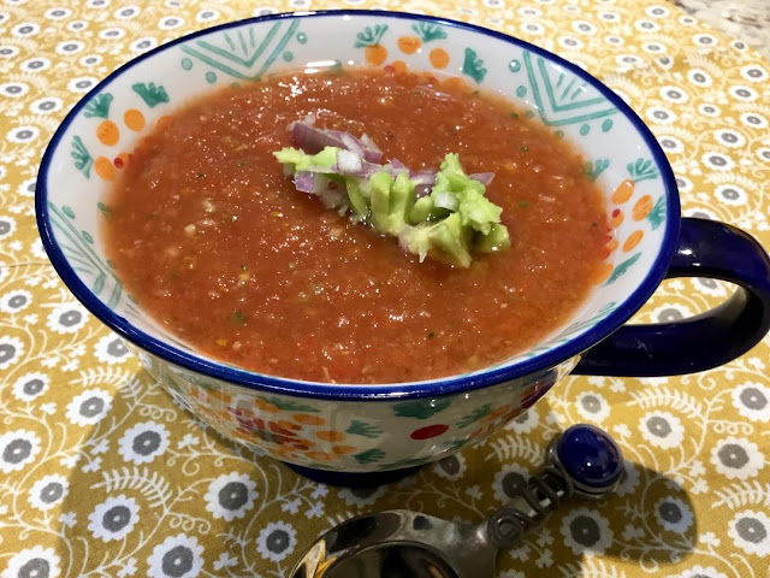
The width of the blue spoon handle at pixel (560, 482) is 0.015 m.
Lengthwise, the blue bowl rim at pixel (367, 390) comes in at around 0.120 m.
